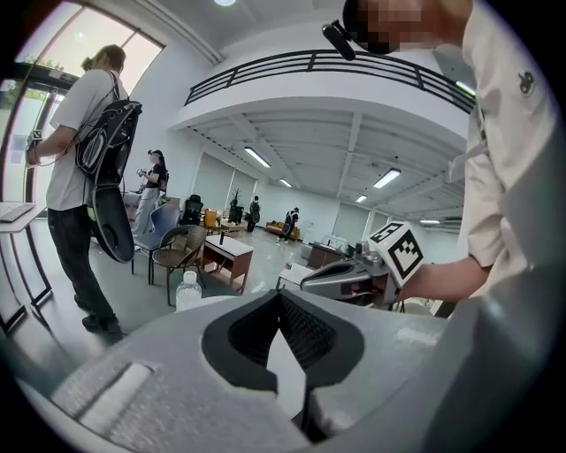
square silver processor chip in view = False
